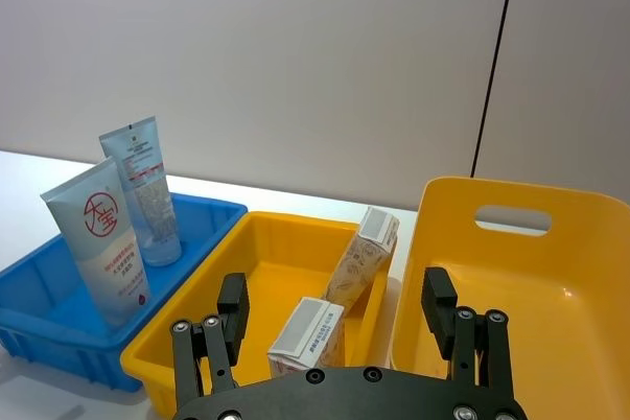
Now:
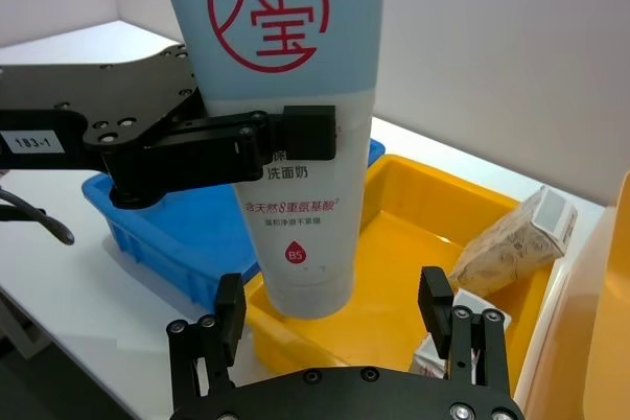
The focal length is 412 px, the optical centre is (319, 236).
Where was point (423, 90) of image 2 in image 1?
[278, 156]
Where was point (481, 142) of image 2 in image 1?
[336, 188]
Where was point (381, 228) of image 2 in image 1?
[262, 276]
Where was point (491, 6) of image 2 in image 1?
[307, 84]
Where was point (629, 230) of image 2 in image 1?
[450, 227]
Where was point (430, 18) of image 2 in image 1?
[266, 100]
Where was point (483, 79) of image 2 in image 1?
[320, 138]
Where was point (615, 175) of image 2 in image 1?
hidden
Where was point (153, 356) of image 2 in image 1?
out of view
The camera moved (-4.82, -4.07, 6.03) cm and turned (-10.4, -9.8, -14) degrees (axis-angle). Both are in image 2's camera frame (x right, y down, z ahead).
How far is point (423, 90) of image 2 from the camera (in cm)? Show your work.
In image 1: (278, 156)
Lens distortion: small
Without the rotation = (278, 156) rotated by (10.4, 9.8, 14) degrees = (379, 76)
Shift in x = 379 - 423 = -44 px
Pixels from centre = 379 - 319 = 60 px
Depth = (focal length × move right - pixels from centre × move ahead) / shift = (412 × (-4.82) - 60 × 6.03) / (-44) = (-1985.84 - 361.8) / (-44) = -2347.64 / (-44) = 53.4 cm
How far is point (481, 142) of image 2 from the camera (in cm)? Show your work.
In image 1: (336, 188)
Lens distortion: small
Without the rotation = (336, 188) rotated by (10.4, 9.8, 14) degrees = (431, 123)
Shift in x = 431 - 481 = -50 px
Pixels from centre = 431 - 319 = 112 px
Depth = (focal length × move right - pixels from centre × move ahead) / shift = (412 × (-4.82) - 112 × 6.03) / (-50) = (-1985.84 - 675.36) / (-50) = -2661.2 / (-50) = 53.2 cm
